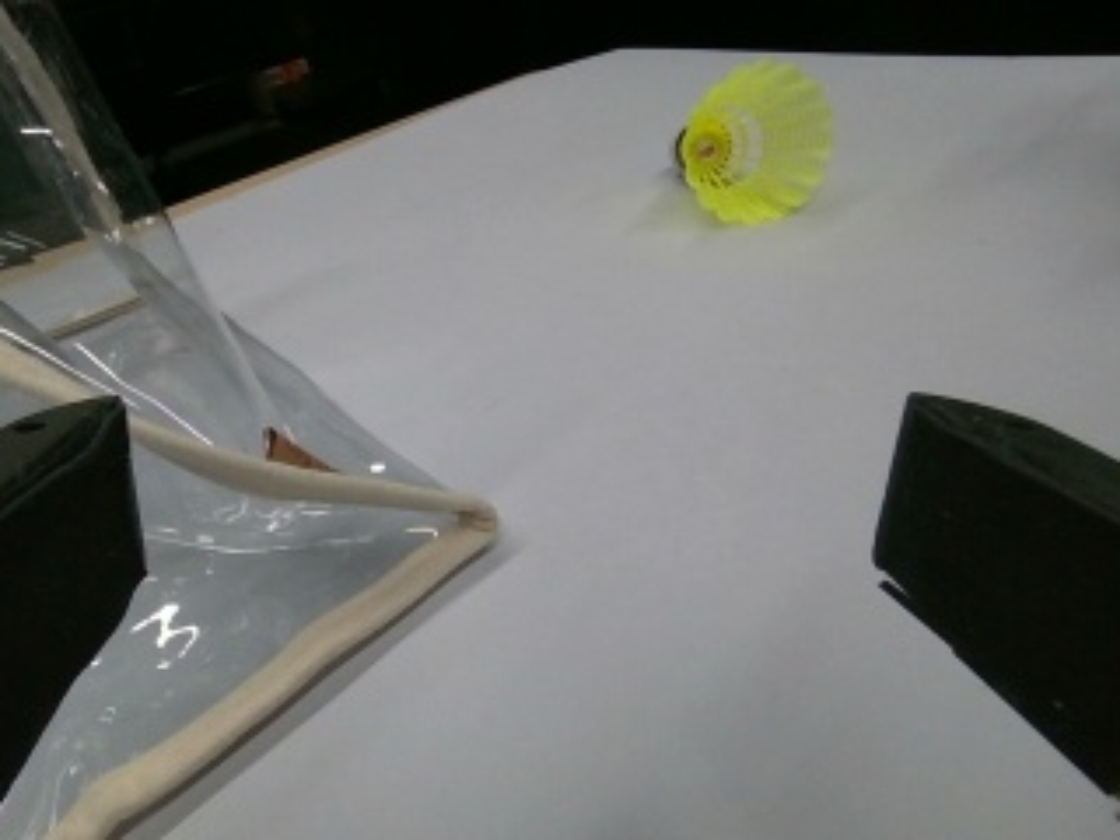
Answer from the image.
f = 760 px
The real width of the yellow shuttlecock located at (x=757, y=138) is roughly 6 centimeters.
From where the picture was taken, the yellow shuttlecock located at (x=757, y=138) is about 33 centimeters away.
